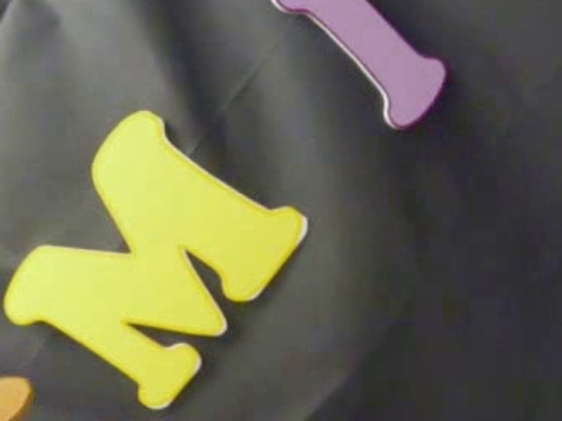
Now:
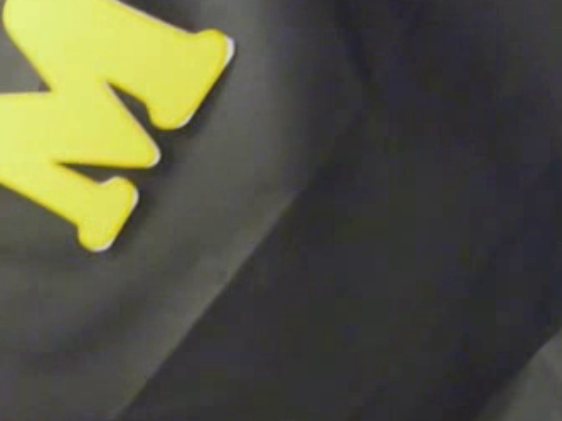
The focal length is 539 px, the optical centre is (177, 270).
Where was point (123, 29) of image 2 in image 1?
[205, 199]
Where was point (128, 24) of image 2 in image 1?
[211, 194]
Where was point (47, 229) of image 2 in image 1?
[109, 381]
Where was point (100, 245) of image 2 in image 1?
[158, 404]
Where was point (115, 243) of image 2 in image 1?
[173, 403]
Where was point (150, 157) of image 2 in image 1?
[217, 327]
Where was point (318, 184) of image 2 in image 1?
[373, 355]
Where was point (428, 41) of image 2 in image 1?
[482, 216]
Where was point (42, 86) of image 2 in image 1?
[122, 247]
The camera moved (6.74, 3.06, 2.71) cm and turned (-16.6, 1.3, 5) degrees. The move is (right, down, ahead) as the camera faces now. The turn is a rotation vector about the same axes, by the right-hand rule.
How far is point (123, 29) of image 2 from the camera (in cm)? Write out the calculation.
Same point in image 1: (205, 199)
Lens distortion: too large to triangulate
Depth: about 58.3 cm
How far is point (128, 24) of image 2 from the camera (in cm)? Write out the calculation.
Same point in image 1: (211, 194)
Lens distortion: too large to triangulate
Depth: about 58.1 cm
